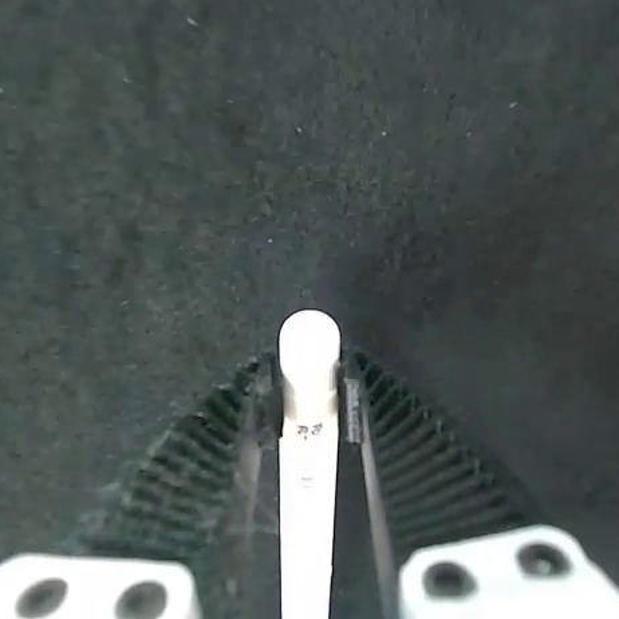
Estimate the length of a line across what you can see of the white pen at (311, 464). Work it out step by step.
True size ≈ 1.3 cm
Edge pixels: (279, 464), (336, 464)
Size in the image = 336 - 279 = 57 px
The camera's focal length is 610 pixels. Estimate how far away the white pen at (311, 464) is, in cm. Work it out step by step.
Distance = focal length · true size / size in the image = 610 · 1.3 / 57 = 13.9 cm
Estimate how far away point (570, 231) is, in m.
0.136
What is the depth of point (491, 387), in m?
0.150
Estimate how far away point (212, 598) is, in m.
0.079
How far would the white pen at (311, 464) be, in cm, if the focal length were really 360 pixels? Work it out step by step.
Distance = focal length · true size / size in the image = 360 · 1.3 / 57 = 8.2 cm
